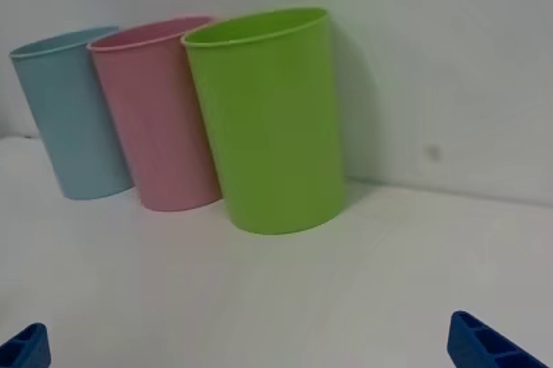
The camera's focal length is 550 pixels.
### Which one is more in the foreground, the light blue bin @ [61, 85] or the green bin @ [268, 107]?
green bin

### Could you tell me whether the green bin @ [268, 107] would fit into a gap 9 centimetres wide? (Y/N)
N.

### Sanity check: how long is the green bin @ [268, 107] really (cm)? Number only.
24.7

### Please give distance of the green bin @ [268, 107] from the light blue bin @ [61, 85]. Use cm. Number only.
30.7

